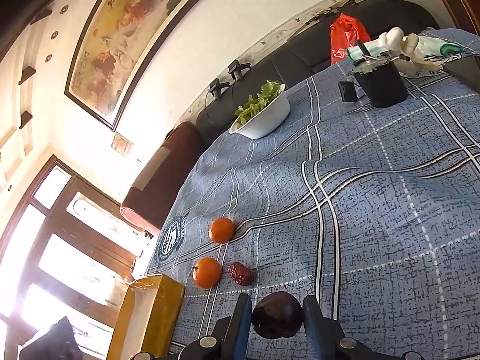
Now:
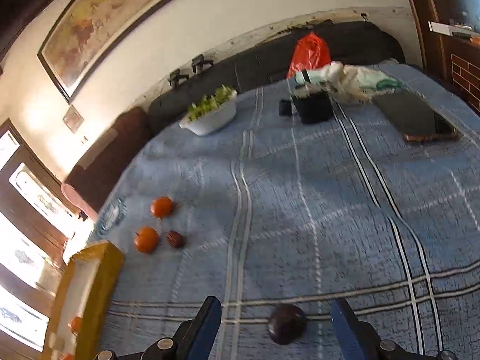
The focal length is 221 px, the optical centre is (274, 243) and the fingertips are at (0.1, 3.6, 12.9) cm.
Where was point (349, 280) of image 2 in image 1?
out of view
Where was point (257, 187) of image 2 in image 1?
[343, 197]
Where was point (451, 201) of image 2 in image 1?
out of view
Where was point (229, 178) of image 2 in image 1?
[300, 186]
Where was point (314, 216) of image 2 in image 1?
[433, 239]
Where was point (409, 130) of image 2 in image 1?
out of view
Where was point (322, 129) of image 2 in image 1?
[405, 109]
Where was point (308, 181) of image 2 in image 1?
[414, 185]
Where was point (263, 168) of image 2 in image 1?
[343, 168]
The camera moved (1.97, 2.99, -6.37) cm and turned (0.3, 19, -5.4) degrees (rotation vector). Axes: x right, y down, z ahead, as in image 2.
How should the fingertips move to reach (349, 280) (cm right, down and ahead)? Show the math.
Same point in image 1: out of view, so can't triangulate
Depth by eye ≈ 16.2 cm
Right of the camera ≈ 5.8 cm
Down from the camera ≈ 2.8 cm
Offset = (right, down, depth) - fingertips = (5.8, 2.8, 16.2) - (0.1, 3.6, 12.9) = (5.7, -0.8, 3.3) cm
Between the fingers? no
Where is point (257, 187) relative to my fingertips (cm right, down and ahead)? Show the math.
Same point in image 1: (343, 197)
Lens distortion: small
Corrected for the turn = (343, 197) rotated by (-0.3, -19, 5.4) degrees = (271, 203)
Disparity in y = 203 - 187 = 16 px
Pixels from centre = 203 - 243 = -40 px
Depth = (focal length * move down - pixels from centre * move ahead) / disparity = (221 * 2.99 - (-40) * (-6.37)) / 16 = (660.79 - 254.8) / 16 = 405.99 / 16 = 25.4 cm
Right of the camera ≈ -2.0 cm
Down from the camera ≈ -6.6 cm
Offset = (right, down, depth) - fingertips = (-2.0, -6.6, 25.4) - (0.1, 3.6, 12.9) = (-2.1, -10.2, 12.5) cm
Between the fingers? no
